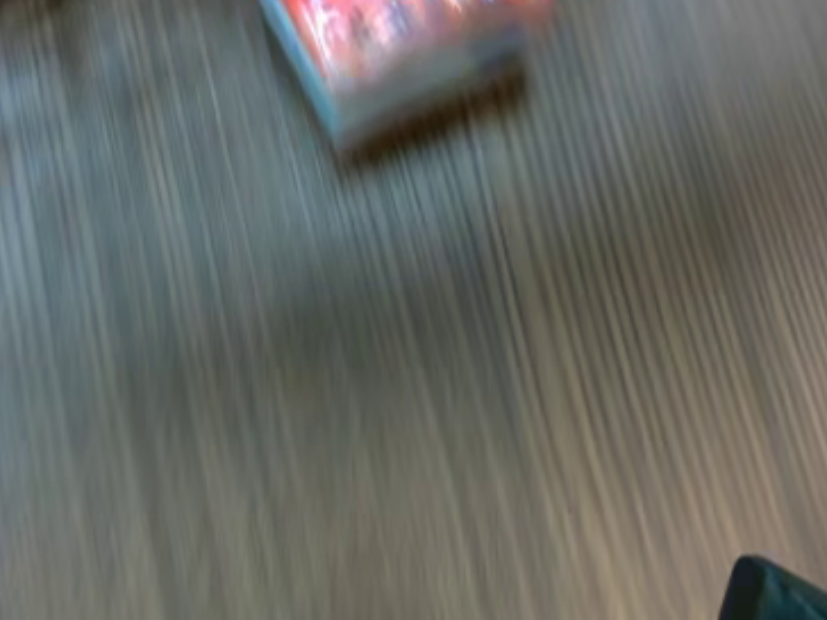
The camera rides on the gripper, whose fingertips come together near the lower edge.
To aim the arm at the printed plastic packet, jog it 0.011 m right and 0.067 m up.
